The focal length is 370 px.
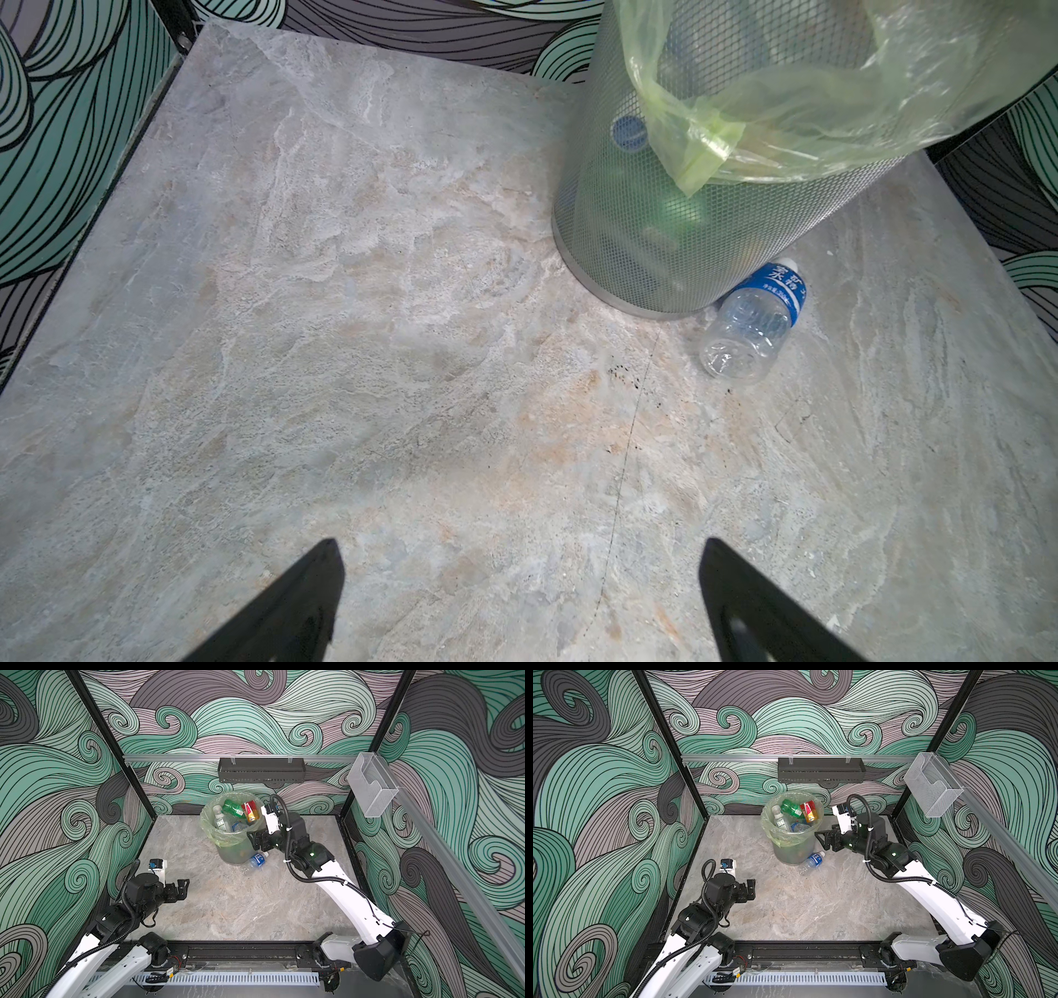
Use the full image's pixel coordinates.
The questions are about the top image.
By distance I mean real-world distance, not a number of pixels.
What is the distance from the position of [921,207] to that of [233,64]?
0.967 m

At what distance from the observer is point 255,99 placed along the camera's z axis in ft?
1.355

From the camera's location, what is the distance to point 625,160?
0.268 metres

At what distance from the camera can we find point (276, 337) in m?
0.311

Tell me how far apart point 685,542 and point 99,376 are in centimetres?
46.5

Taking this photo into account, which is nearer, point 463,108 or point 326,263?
point 326,263

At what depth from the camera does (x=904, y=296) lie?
0.482 m

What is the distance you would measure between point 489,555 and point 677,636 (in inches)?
5.93

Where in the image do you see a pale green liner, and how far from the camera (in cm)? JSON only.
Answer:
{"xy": [761, 108], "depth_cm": 18.3}

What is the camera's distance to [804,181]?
20.9 cm

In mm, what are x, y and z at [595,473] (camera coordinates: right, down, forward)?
(63, 104, 313)

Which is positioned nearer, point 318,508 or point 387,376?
point 318,508

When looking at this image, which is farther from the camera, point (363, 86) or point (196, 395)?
point (363, 86)

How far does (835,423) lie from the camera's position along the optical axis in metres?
0.380

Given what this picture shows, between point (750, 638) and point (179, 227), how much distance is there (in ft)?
1.526

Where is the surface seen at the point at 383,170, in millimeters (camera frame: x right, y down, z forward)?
(-151, -174, 406)

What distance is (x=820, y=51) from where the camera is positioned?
0.501ft

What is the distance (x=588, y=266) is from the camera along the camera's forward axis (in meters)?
0.367
